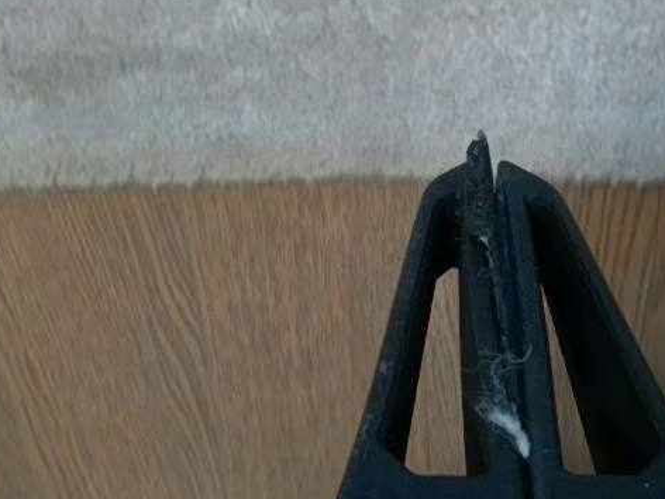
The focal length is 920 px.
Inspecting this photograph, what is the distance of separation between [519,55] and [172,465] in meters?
0.343

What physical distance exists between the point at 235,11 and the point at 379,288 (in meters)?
0.171

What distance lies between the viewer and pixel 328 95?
45.4 cm

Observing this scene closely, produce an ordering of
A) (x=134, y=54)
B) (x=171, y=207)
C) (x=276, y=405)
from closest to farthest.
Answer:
(x=134, y=54)
(x=171, y=207)
(x=276, y=405)

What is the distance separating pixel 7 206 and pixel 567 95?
0.307m

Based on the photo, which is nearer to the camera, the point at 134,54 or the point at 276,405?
the point at 134,54

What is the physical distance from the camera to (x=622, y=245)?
49.0 cm

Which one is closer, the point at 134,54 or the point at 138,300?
the point at 134,54

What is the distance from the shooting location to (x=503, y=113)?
446 millimetres

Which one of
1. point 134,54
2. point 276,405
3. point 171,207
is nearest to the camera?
point 134,54

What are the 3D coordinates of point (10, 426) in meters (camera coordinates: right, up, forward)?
(-0.203, -0.112, 0.598)

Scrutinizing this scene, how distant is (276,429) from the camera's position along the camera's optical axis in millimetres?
573

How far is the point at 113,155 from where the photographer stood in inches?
19.04

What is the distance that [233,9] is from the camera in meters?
0.440

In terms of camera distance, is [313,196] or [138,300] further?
[138,300]

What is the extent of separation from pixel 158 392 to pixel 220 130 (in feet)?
0.609

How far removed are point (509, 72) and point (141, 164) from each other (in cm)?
19.5

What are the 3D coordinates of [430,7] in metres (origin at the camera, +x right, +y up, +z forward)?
(0.047, 0.114, 0.428)

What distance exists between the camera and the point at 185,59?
17.90 inches

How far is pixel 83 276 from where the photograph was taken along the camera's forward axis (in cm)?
53.5

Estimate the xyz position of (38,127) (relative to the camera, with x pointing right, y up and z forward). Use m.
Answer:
(-0.150, 0.063, 0.482)

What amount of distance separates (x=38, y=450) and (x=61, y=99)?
0.250 meters

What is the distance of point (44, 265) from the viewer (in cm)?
53.4
